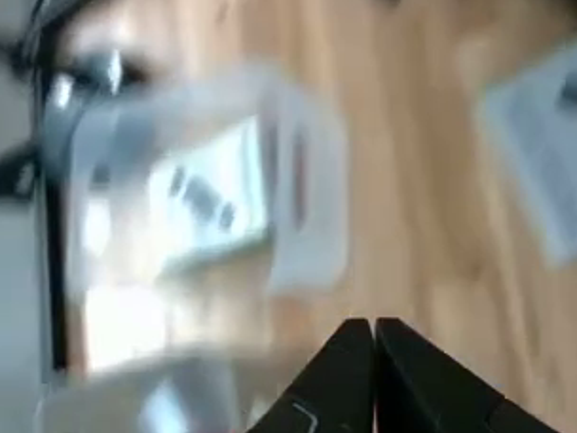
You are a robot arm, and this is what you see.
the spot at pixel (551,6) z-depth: 34 cm.
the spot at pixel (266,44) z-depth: 47 cm.
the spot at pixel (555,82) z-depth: 33 cm.
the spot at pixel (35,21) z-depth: 66 cm.
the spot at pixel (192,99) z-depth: 52 cm.
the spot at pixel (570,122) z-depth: 32 cm.
